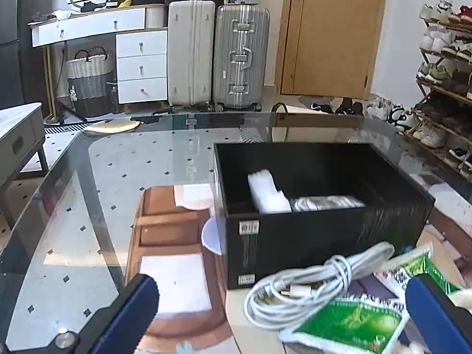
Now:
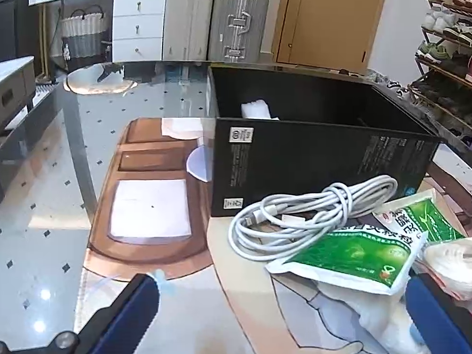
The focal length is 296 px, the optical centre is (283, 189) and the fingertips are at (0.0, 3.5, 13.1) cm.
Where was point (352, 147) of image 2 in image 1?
[350, 223]
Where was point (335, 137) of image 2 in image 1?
[333, 219]
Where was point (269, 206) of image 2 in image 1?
[277, 282]
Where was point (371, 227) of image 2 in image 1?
[367, 296]
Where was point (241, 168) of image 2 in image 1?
[251, 253]
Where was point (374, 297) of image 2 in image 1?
out of view
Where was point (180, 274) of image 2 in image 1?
[205, 345]
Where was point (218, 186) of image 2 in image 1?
[232, 267]
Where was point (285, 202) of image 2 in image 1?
[291, 277]
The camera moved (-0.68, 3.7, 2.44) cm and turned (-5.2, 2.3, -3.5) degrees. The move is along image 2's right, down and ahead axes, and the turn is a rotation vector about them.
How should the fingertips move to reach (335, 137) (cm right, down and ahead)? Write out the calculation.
In image 1: (333, 219)
Lens distortion: small
Without the rotation = (333, 219) rotated by (5.2, -2.3, 3.5) degrees = (320, 195)
Shift in y = 195 - 137 = 58 px
Pixels from centre = 195 - 189 = 6 px
Depth = (focal length * move down - pixels from centre * move ahead) / shift = (296 * 3.7 - 6 * 2.44) / 58 = (1095.2 - 14.64) / 58 = 1080.56 / 58 = 18.6 cm
Right of the camera = (x - centre x) * depth / focal length = (335 - 283) * 18.6 / 296 = 3.3 cm
Down from the camera = (y - centre y) * depth / focal length = (137 - 189) * 18.6 / 296 = -3.3 cm
From the fingertips = (right, down, depth) - fingertips = (3.3, -3.3, 18.6) - (0.0, 3.5, 13.1) = (3.3, -6.8, 5.5) cm
Between the fingers? no
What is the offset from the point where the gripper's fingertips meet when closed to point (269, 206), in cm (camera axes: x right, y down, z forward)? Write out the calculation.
In image 1: (277, 282)
Lens distortion: small
Without the rotation = (277, 282) rotated by (5.2, -2.3, 3.5) degrees = (261, 253)
Shift in y = 253 - 206 = 47 px
Pixels from centre = 253 - 189 = 64 px
Depth = (focal length * move down - pixels from centre * move ahead) / shift = (296 * 3.7 - 64 * 2.44) / 47 = (1095.2 - 156.16) / 47 = 939.04 / 47 = 20.0 cm
Right of the camera = (x - centre x) * depth / focal length = (269 - 283) * 20.0 / 296 = -0.9 cm
Down from the camera = (y - centre y) * depth / focal length = (206 - 189) * 20.0 / 296 = 1.1 cm
From the fingertips = (right, down, depth) - fingertips = (-0.9, 1.1, 20.0) - (0.0, 3.5, 13.1) = (-0.9, -2.4, 6.9) cm
Between the fingers? no
